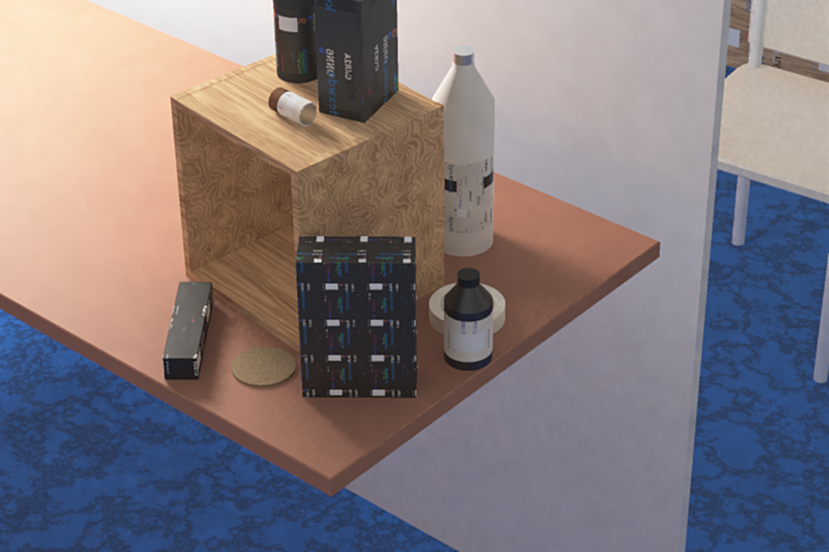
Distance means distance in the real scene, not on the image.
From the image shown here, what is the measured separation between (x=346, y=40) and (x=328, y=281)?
0.317 metres

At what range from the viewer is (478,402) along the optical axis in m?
3.565

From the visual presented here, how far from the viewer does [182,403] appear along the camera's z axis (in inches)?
104.88

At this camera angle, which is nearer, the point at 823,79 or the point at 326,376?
the point at 326,376

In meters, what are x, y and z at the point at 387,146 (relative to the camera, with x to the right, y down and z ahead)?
(-0.036, -0.171, 2.660)

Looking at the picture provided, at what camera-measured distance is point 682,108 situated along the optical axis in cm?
295.5

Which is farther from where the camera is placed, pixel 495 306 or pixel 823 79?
pixel 823 79

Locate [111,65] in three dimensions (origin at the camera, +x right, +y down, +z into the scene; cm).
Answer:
(-51.2, -35.6, 342.6)

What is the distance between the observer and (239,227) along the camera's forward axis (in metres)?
2.909

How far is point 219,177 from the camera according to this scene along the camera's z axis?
2840 mm

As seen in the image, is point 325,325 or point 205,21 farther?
point 205,21

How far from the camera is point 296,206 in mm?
2595

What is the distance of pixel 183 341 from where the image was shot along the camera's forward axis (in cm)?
269.8

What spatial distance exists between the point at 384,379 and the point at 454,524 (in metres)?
1.190

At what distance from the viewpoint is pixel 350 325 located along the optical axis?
258.5 cm

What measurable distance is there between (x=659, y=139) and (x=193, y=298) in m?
0.744

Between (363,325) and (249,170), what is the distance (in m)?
0.398
